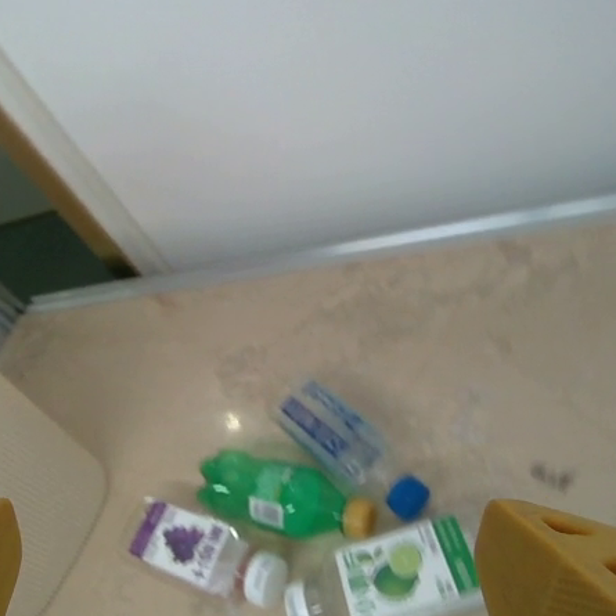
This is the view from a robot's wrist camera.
how much left or right till im lined up with the green bottle
=> right: 1.2 in
Robot self-check: advance 5 in in gripper direction; still short of the green bottle?
=> yep
how far to strafe and how far to raise or lower to aim at the white cap located at <266, 571>
=> right: 0.6 in and down: 11.4 in
Tell me the sideways distance I'd have to cover to line up with the blue cap located at <407, 497>.
=> right: 4.8 in
How far must I translate sideways so my jaws align with the yellow-orange cap located at <359, 522>?
=> right: 3.3 in
Suppose you drive the end effector forward by 20 in. Would you still come up short of the yellow-orange cap located at <359, 522>?
=> nope
